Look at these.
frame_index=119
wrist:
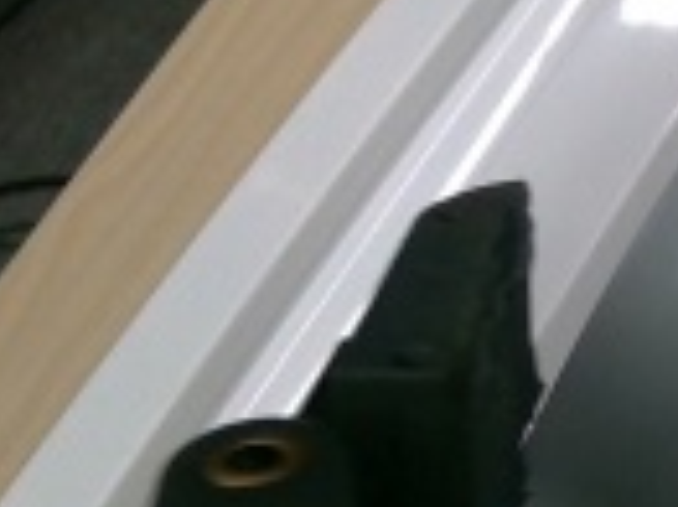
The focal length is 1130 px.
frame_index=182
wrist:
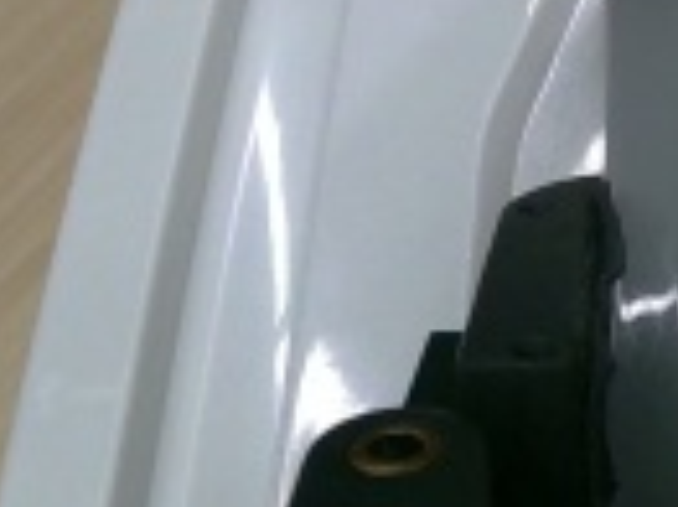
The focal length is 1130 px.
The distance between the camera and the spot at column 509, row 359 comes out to 3.0 inches.
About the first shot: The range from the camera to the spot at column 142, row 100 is 16.3 inches.
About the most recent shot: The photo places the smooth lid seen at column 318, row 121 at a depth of 7.1 inches.
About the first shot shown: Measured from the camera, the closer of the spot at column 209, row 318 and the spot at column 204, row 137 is the spot at column 209, row 318.
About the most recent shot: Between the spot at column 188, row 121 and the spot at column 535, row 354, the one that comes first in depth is the spot at column 535, row 354.
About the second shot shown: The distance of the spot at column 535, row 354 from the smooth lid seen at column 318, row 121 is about 4.2 inches.
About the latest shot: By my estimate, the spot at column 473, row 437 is 2.9 inches from the camera.
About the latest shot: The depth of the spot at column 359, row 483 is 2.8 inches.
